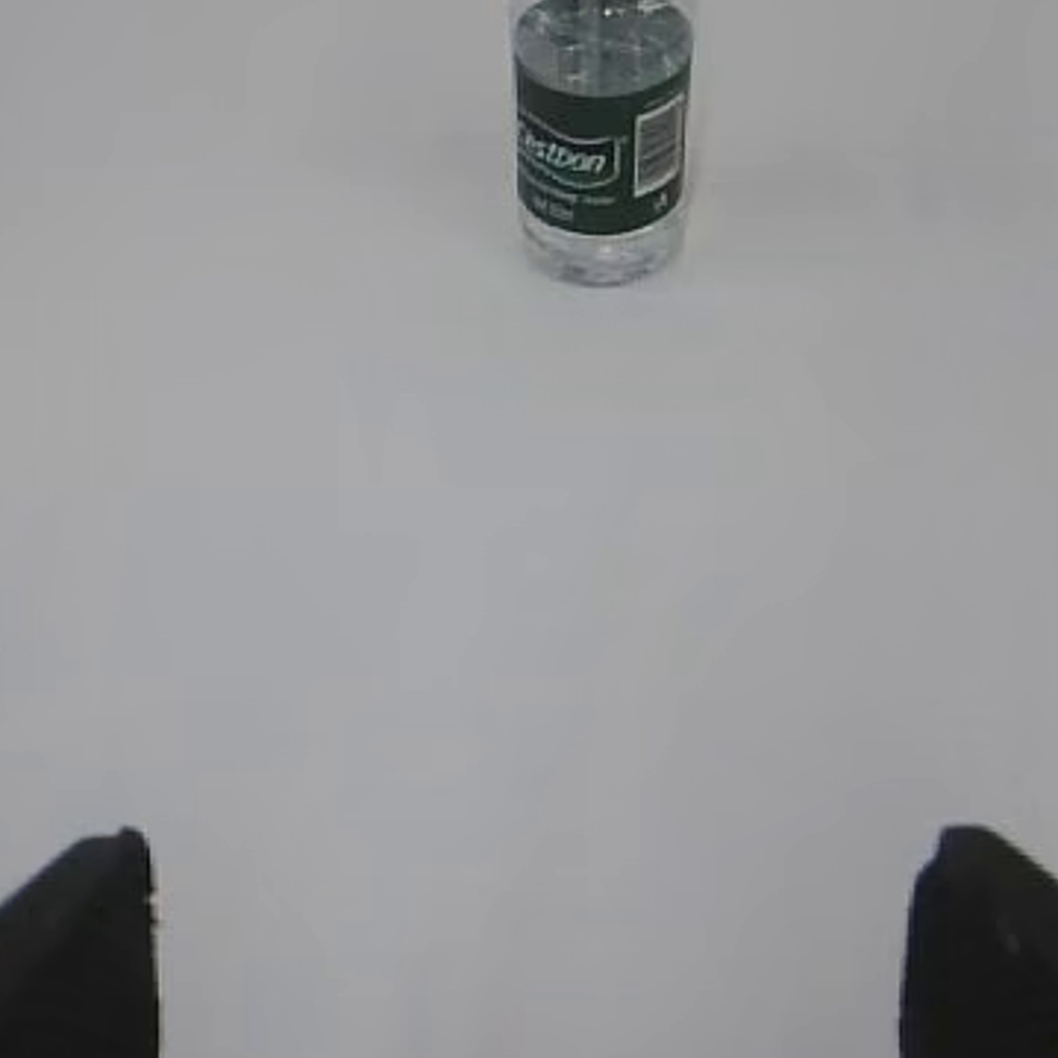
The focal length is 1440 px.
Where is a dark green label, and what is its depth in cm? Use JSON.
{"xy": [601, 160], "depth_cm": 46.2}
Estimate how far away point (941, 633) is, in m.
0.411
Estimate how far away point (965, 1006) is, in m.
0.106
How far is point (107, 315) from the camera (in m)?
0.507
